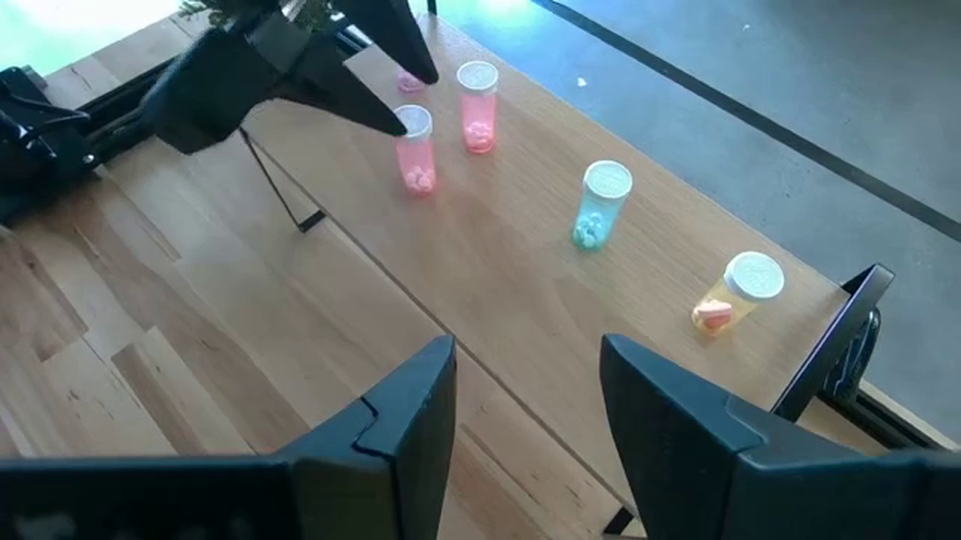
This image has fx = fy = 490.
Q: Compared with 4 cm, is the teal bottle at (601, 203) narrower?
A: yes
Q: The teal bottle at (601, 203) is the goal: which vertical direction on screen gets the red-orange bottle at (736, 293) there?
A: up
Q: If we moved the red-orange bottle at (736, 293) instead of the camera, which way sideways would it need to go to be horizontally centred in the photo?
A: left
